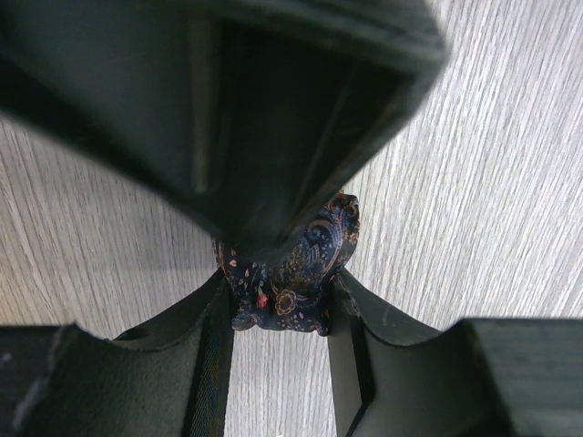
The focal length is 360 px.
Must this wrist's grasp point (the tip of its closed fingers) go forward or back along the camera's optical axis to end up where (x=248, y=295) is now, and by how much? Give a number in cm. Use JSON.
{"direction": "back", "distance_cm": 3.4}

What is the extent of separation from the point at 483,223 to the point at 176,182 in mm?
139

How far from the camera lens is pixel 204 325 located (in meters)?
0.080

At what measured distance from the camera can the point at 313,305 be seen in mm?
117

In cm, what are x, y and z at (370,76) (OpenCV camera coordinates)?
(1.0, -1.9, 4.7)

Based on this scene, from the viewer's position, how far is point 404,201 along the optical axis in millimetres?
149

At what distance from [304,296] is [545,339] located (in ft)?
0.279

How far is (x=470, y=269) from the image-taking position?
170 mm

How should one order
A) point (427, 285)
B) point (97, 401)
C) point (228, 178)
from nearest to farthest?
1. point (97, 401)
2. point (228, 178)
3. point (427, 285)

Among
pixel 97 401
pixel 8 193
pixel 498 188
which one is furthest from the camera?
pixel 498 188

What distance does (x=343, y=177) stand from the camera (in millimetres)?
67

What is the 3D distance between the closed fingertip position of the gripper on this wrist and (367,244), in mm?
38

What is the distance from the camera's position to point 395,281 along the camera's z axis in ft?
0.553

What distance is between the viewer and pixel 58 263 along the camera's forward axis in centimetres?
14.4

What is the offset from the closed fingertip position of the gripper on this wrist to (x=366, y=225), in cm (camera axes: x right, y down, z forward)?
(3.5, -1.6, 0.3)

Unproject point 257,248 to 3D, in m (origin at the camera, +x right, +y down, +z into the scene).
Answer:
(-0.009, 0.007, 0.094)

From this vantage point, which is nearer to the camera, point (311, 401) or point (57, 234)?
point (57, 234)

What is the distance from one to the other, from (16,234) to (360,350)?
137 millimetres

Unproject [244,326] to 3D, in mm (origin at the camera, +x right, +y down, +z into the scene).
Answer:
(-16, 36, 120)

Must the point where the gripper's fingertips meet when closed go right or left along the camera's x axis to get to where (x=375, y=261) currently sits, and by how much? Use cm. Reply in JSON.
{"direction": "right", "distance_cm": 4.1}

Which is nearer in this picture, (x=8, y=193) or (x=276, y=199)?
(x=276, y=199)

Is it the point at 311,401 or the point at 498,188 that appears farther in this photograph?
the point at 311,401

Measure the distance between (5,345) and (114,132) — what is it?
4.0 cm

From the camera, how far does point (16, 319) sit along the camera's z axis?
0.154 metres

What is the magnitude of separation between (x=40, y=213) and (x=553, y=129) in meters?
0.203

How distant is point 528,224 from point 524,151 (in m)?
0.037

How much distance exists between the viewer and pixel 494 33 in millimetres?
123
